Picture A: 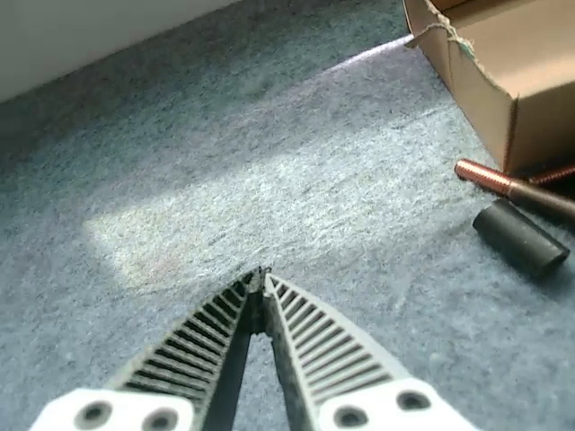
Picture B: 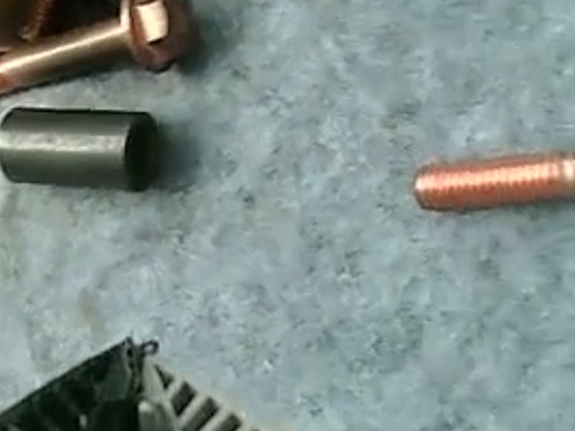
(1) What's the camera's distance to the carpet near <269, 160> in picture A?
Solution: 26.3 centimeters
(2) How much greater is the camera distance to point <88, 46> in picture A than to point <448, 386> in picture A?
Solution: 27.3 centimeters
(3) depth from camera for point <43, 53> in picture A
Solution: 43.2 centimeters
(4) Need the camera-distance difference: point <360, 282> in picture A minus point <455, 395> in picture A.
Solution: 3.9 centimeters
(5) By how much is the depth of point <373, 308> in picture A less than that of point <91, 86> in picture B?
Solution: 4.3 centimeters
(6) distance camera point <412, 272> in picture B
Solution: 20.0 centimeters
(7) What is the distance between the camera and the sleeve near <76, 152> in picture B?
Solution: 21.1 centimeters
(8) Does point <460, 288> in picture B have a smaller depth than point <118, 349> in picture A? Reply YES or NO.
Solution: YES
